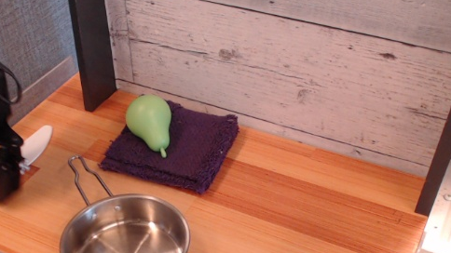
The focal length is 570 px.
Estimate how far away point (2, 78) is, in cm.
46.3
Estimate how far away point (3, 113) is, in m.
0.479
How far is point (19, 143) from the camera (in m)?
0.452
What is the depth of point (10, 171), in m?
0.473
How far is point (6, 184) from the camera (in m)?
0.489
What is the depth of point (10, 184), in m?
0.494
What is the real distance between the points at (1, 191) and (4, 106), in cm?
7.1
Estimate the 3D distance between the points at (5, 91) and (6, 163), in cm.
6.1
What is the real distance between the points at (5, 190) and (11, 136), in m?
0.049
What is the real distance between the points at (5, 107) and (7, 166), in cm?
5.3
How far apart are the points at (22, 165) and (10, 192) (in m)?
0.041
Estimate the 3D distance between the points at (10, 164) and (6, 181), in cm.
1.7
